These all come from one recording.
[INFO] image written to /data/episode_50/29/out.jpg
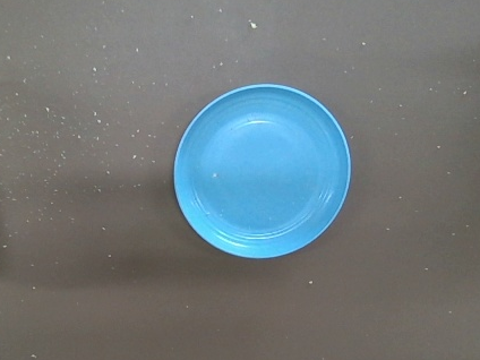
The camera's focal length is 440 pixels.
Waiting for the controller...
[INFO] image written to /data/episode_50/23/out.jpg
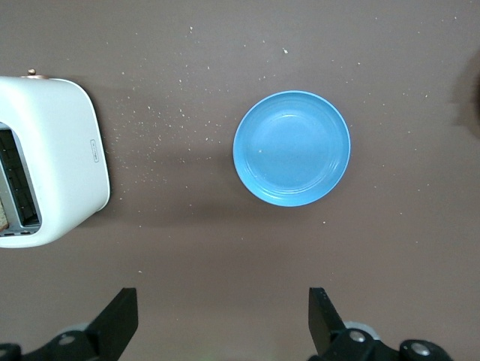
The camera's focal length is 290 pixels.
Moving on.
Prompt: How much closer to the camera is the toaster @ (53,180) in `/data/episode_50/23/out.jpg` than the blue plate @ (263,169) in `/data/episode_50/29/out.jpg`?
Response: 132 mm.

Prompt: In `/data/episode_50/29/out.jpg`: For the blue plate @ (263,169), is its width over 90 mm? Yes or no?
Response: Yes.

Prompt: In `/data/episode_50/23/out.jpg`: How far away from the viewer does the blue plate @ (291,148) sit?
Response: Approximately 506 mm.

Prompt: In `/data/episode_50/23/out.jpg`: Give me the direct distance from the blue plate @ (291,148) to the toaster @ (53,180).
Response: Approximately 361 mm.

